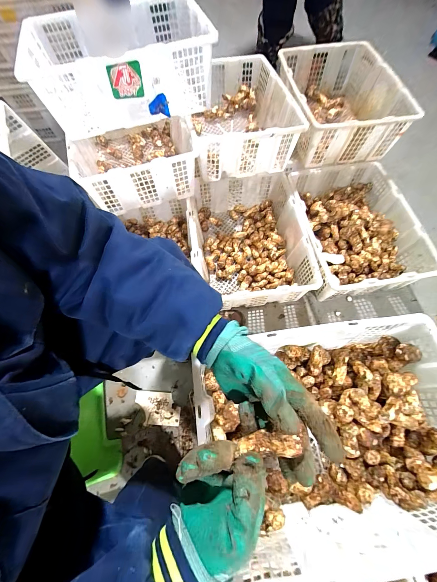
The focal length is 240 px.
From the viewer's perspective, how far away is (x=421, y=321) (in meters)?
0.46

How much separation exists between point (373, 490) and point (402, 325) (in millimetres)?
320

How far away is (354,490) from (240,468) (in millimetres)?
404

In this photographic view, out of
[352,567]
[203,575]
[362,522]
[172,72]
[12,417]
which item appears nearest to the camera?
[12,417]

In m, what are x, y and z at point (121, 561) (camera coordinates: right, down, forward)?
(-0.085, 0.238, 0.208)

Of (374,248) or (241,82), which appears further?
(241,82)

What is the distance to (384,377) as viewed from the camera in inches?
18.21

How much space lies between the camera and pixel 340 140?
72.8 centimetres

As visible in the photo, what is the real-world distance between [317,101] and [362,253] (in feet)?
2.16

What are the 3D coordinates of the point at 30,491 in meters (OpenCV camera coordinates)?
(-0.139, 0.149, 0.175)

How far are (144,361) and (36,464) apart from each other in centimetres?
58.7

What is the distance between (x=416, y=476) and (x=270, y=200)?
2.865ft

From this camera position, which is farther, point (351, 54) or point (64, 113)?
point (351, 54)

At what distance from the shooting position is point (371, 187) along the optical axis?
0.86m

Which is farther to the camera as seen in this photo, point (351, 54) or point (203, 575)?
point (351, 54)

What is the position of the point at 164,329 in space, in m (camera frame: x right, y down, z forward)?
(-0.063, 0.045, 0.279)

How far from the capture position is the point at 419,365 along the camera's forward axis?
478 mm

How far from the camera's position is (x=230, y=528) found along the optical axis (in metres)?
0.21

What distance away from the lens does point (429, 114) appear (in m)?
1.15

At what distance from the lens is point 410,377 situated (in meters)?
0.47

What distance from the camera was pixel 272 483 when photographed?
0.47 metres

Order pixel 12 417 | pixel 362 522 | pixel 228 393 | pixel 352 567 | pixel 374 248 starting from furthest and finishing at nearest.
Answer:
1. pixel 374 248
2. pixel 362 522
3. pixel 352 567
4. pixel 228 393
5. pixel 12 417

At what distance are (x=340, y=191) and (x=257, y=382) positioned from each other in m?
0.86
